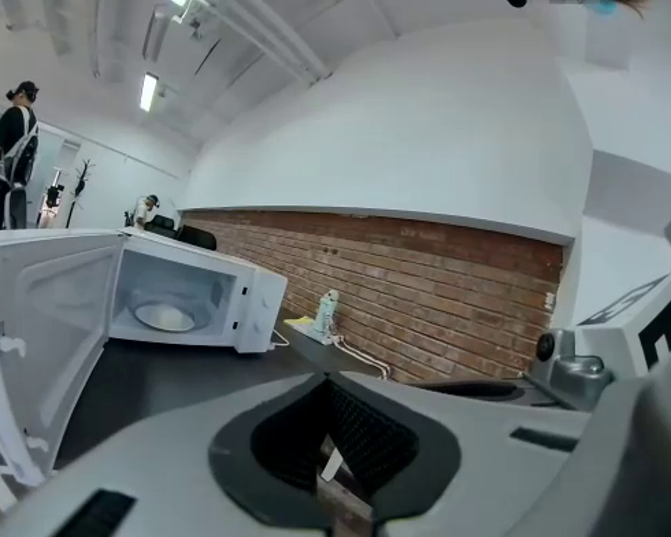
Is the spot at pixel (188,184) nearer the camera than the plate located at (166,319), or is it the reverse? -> The plate located at (166,319).
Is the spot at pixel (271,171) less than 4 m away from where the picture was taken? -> Yes.
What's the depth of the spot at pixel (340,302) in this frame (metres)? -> 1.11 m.
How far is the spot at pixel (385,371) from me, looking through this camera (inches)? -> 32 in.
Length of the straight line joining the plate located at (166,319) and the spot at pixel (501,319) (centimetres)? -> 110 cm.
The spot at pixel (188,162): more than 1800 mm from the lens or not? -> Yes.
